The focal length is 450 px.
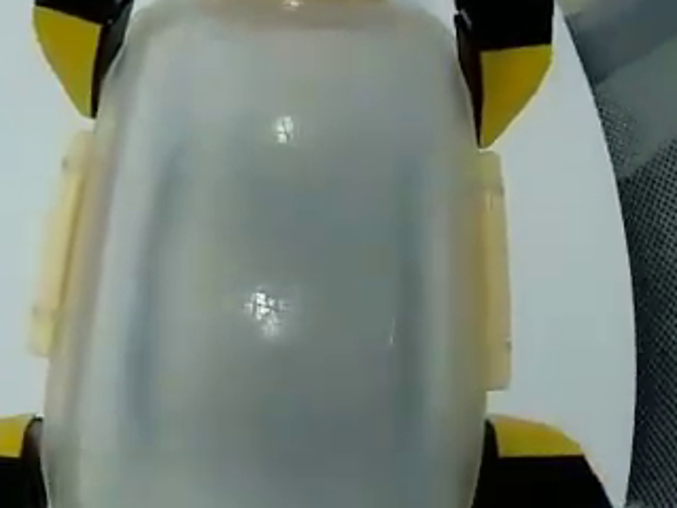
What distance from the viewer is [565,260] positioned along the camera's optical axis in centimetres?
19.2

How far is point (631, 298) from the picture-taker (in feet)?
0.63

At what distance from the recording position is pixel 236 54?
0.464ft

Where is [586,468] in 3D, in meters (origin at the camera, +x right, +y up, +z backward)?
(0.057, -0.049, -0.081)

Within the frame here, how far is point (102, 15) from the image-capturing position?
89 millimetres

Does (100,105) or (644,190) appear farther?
(644,190)

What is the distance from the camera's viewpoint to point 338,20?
0.14 meters

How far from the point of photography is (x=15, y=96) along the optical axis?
0.599 feet

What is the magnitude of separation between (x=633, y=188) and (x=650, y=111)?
4.8 cm

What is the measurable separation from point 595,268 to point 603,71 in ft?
0.45

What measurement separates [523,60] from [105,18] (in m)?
0.11

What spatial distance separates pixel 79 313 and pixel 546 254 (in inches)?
7.43

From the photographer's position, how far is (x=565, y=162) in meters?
0.20

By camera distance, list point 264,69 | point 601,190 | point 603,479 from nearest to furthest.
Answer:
1. point 264,69
2. point 603,479
3. point 601,190

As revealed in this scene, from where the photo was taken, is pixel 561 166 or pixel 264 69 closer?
pixel 264 69

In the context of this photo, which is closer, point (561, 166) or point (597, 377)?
point (597, 377)

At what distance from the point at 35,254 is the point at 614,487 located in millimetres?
295

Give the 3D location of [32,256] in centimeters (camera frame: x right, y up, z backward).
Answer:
(-13.4, -0.4, -16.6)

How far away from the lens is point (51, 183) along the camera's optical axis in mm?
175

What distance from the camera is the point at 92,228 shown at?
12.3cm

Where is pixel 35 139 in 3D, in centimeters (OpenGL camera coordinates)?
(-14.8, 5.4, -17.8)

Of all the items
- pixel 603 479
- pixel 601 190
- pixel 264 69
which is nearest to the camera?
pixel 264 69
